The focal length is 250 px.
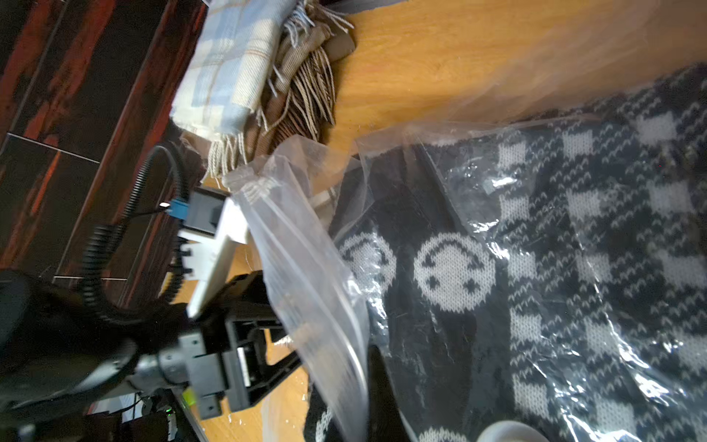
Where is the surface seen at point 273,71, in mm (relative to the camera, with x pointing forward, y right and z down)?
(340, -112, -190)

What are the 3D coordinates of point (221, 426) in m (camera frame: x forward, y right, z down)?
(0.373, -0.202, 0.291)

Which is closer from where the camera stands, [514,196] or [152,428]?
[514,196]

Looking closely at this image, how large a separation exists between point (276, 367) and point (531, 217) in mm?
216

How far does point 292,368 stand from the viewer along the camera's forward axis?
0.191 meters

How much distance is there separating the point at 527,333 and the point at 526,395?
0.118 feet

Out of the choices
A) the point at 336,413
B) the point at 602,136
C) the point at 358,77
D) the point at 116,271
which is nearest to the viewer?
the point at 336,413

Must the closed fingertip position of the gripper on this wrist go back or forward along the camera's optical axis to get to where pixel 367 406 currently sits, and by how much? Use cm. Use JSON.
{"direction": "back", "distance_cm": 2.8}

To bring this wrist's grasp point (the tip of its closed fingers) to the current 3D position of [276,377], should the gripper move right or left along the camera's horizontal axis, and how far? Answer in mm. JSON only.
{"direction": "left", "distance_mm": 60}

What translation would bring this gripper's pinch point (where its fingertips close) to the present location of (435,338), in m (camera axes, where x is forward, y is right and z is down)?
(0.100, 0.063, 0.037)

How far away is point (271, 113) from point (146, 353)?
28.3cm

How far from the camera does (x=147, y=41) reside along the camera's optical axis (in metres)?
0.496

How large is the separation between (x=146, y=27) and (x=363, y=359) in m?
0.707

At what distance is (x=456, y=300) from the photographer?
7.64 inches

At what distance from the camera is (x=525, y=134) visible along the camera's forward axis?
0.630ft

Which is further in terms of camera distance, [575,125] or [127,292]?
[127,292]

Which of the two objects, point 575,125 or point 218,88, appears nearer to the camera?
point 575,125

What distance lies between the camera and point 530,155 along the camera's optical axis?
0.186 m

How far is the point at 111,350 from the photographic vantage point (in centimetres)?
16.7

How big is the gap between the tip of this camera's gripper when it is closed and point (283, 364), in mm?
122

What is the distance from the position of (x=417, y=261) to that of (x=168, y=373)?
0.208 metres

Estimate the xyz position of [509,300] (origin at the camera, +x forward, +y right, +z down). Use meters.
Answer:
(0.176, 0.110, 0.054)

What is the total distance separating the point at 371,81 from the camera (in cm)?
37.1

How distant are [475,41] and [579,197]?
9.11 inches

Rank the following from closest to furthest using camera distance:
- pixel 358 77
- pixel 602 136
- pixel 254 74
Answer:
pixel 602 136 → pixel 254 74 → pixel 358 77

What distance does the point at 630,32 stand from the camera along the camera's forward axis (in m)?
0.223

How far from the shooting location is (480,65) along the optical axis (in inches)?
11.44
